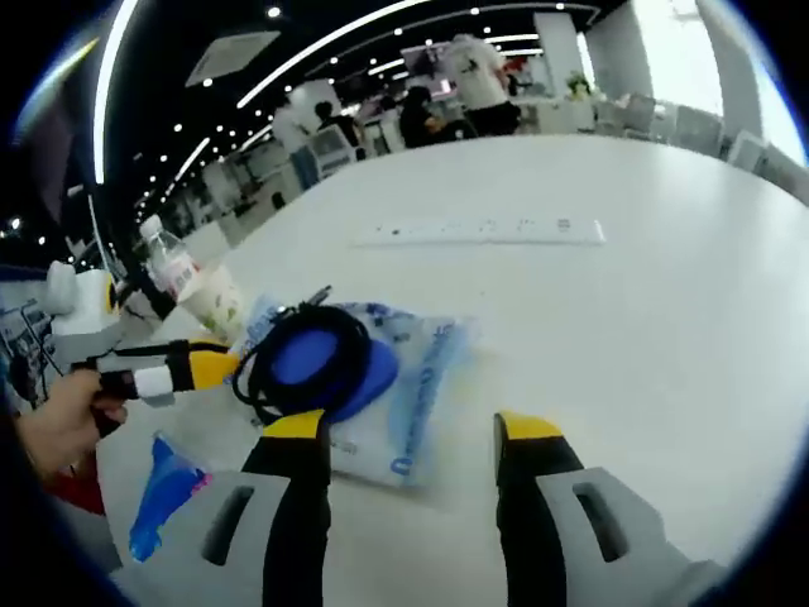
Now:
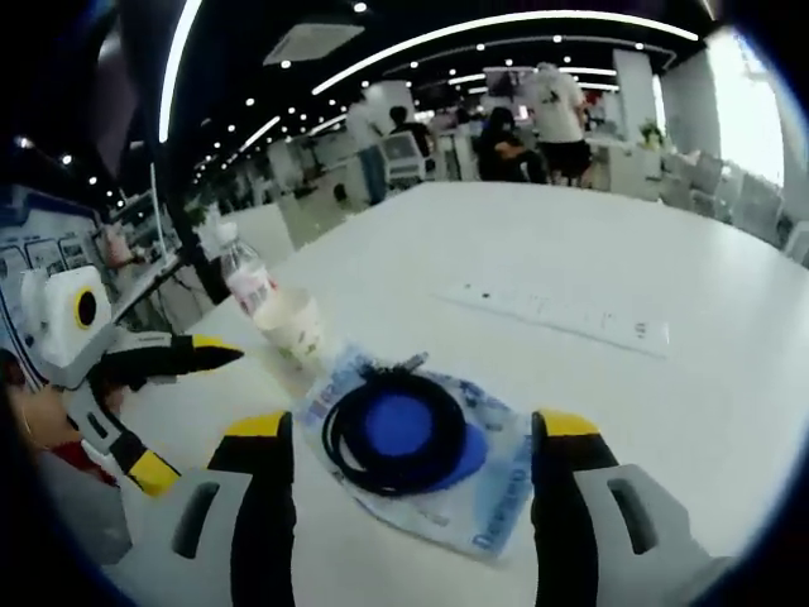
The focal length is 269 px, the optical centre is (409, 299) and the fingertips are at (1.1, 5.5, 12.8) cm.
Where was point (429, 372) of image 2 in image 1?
[334, 303]
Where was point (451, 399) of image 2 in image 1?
[356, 321]
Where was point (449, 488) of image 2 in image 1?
[358, 413]
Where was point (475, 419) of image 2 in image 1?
[383, 335]
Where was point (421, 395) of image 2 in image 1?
[328, 325]
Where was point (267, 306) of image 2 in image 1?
[189, 284]
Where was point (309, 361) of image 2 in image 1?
[231, 327]
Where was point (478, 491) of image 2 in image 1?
[391, 411]
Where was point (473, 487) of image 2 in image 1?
[385, 408]
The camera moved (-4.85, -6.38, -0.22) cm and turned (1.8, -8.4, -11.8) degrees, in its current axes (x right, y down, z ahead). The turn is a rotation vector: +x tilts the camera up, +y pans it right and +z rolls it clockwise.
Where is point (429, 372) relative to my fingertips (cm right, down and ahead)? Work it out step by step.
In image 1: (334, 303)
Lens distortion: small
With the camera's turn undone = (334, 303) rotated by (-1.8, 8.4, 11.8) degrees = (375, 300)
Parallax in y = 300 - 372 = -72 px
Pixels from centre = 300 - 299 = 1 px
Depth = (focal length * move down - pixels from centre * move ahead) / parallax = (269 * (-6.38) - 1 * (-0.22)) / (-72) = (-1716.22 - (-0.22)) / (-72) = -1716 / (-72) = 23.8 cm
Right of the camera ≈ 1.8 cm
Down from the camera ≈ 6.7 cm
Offset = (right, down, depth) - fingertips = (1.8, 6.7, 23.8) - (1.1, 5.5, 12.8) = (0.7, 1.2, 11.0) cm
Between the fingers? no
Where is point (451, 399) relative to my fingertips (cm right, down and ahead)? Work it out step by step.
In image 1: (356, 321)
Lens distortion: too large to triangulate
Depth by eye ≈ 19.6 cm
Right of the camera ≈ 3.3 cm
Down from the camera ≈ 7.8 cm
Offset = (right, down, depth) - fingertips = (3.3, 7.8, 19.6) - (1.1, 5.5, 12.8) = (2.2, 2.3, 6.8) cm
Between the fingers? no
